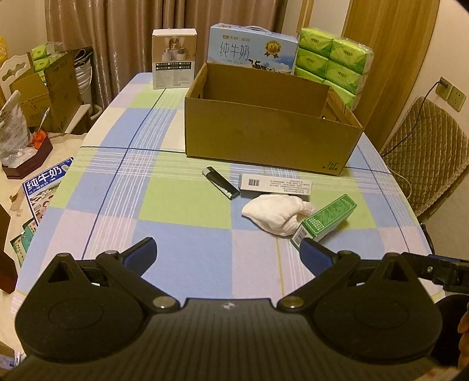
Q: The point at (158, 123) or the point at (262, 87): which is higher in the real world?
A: The point at (262, 87).
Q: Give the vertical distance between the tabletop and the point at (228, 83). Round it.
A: About 3 inches.
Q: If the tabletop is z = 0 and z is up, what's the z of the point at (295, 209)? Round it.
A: About 2 inches.
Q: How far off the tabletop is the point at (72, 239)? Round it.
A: About 0 inches.
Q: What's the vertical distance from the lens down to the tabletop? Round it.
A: About 11 inches.
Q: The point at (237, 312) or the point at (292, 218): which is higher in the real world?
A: The point at (237, 312).
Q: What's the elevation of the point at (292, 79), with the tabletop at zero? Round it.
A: About 5 inches.
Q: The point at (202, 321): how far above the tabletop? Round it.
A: About 9 inches.
